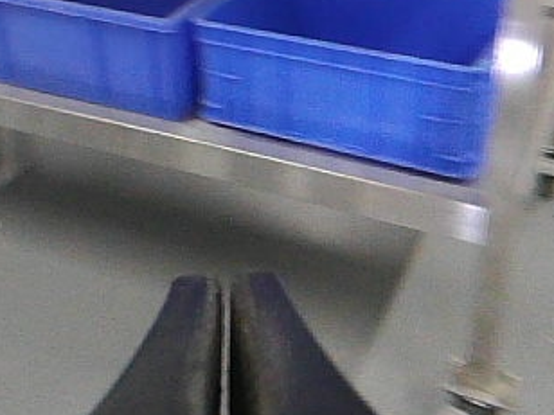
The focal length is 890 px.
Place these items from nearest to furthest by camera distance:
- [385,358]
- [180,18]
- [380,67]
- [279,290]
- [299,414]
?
[299,414] → [279,290] → [380,67] → [180,18] → [385,358]

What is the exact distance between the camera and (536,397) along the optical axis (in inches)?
54.50

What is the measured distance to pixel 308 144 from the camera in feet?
4.10

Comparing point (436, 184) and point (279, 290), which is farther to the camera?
point (436, 184)

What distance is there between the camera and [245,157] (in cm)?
121.2

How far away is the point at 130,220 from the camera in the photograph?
178.0cm

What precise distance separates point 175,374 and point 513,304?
5.040 feet

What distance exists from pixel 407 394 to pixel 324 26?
0.60 m

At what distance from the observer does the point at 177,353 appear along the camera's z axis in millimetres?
95

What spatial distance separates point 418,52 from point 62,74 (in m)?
0.57

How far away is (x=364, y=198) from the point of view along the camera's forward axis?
1167mm

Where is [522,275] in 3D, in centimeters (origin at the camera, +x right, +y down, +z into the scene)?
(43.1, 11.8, 162.8)

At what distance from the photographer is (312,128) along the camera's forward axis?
1230mm

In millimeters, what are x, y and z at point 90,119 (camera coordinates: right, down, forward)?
(-276, -130, 1299)

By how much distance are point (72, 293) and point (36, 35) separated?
49.0 centimetres

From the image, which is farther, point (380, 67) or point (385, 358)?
point (385, 358)

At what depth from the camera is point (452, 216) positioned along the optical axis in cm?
112.8

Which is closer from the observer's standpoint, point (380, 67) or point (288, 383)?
point (288, 383)

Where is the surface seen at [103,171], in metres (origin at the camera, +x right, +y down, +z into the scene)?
(-0.380, -0.078, 1.934)

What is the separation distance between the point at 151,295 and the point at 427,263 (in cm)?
50.7

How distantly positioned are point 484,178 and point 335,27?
46.2 centimetres

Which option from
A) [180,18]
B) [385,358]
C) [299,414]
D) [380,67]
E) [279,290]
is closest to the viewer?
[299,414]

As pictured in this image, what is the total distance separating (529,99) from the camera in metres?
1.02
